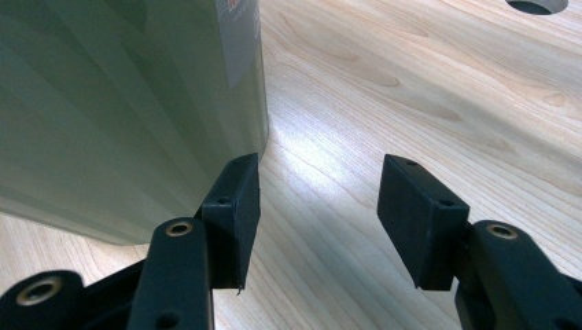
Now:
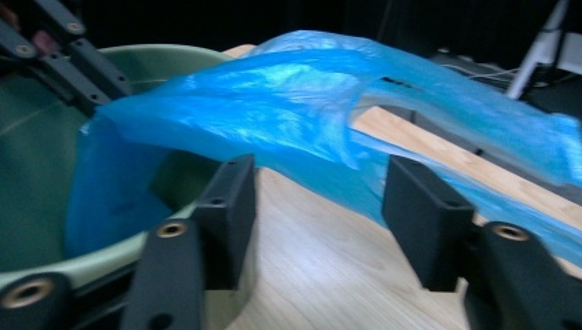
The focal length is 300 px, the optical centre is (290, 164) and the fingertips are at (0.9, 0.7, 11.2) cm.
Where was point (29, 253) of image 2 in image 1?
out of view
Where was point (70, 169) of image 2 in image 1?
out of view
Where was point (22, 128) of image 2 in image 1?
out of view
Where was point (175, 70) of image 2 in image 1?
out of view
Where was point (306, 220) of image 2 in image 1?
[334, 66]
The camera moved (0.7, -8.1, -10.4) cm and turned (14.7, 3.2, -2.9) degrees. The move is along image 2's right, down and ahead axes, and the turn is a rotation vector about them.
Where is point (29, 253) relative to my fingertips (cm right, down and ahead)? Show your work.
In image 1: out of view, so can't triangulate
Depth ≈ 23.5 cm
Right of the camera ≈ -20.7 cm
Down from the camera ≈ 7.1 cm
From the fingertips = (right, down, depth) − fingertips = (-20.7, 7.1, 23.5) − (0.9, 0.7, 11.2) = (-21.6, 6.4, 12.3) cm
Between the fingers? no
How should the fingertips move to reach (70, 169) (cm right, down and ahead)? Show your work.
In image 1: out of view, so can't triangulate
Depth ≈ 25.9 cm
Right of the camera ≈ -19.2 cm
Down from the camera ≈ 0.5 cm
From the fingertips = (right, down, depth) − fingertips = (-19.2, 0.5, 25.9) − (0.9, 0.7, 11.2) = (-20.1, -0.2, 14.7) cm
Between the fingers? no
